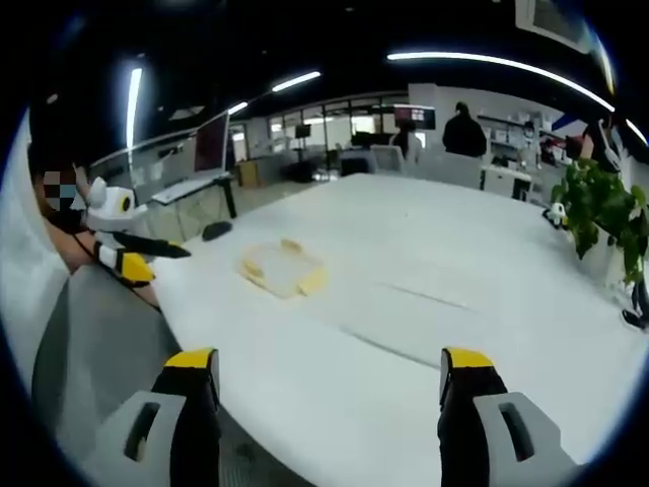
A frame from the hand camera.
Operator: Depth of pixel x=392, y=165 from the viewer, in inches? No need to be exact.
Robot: Roughly 88 in.
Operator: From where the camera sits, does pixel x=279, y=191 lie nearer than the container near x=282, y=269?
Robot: No.
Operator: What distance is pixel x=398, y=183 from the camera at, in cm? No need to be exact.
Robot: Roughly 98 cm.
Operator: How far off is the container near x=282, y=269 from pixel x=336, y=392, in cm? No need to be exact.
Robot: Roughly 25 cm.
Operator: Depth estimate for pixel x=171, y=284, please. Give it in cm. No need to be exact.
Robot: Roughly 36 cm.
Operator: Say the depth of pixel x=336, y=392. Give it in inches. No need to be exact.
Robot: Roughly 7 in.
